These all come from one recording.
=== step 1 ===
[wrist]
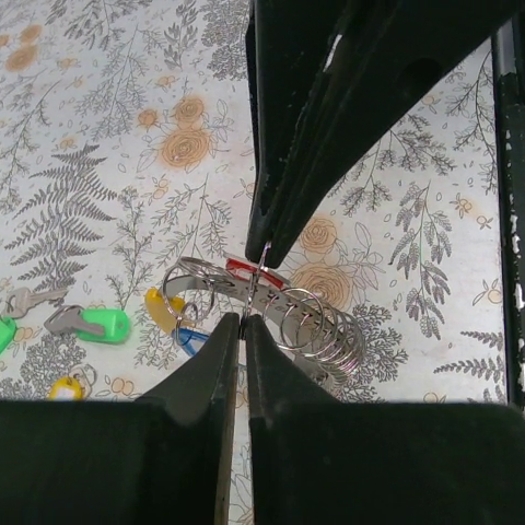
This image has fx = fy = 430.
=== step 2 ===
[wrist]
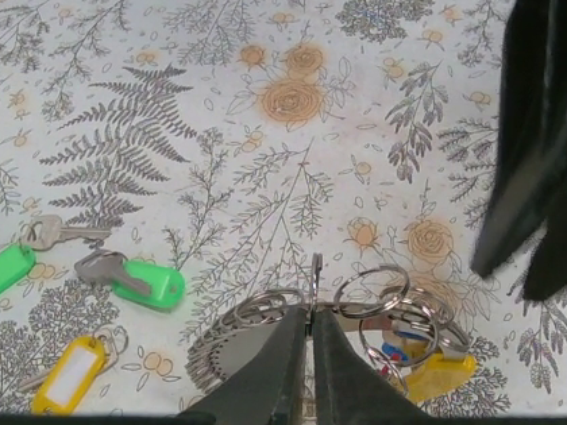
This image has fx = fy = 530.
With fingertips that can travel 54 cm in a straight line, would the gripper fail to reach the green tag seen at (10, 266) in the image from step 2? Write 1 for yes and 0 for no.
0
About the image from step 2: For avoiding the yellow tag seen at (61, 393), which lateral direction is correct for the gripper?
Right
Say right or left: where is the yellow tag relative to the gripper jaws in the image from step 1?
Left
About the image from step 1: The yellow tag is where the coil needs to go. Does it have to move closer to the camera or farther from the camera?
Farther
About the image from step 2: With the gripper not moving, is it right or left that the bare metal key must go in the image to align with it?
Right
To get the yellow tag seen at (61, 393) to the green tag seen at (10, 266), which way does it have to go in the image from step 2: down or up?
Up
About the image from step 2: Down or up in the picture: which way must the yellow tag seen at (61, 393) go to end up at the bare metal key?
Up
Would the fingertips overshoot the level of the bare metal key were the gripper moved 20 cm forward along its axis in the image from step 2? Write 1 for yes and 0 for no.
1
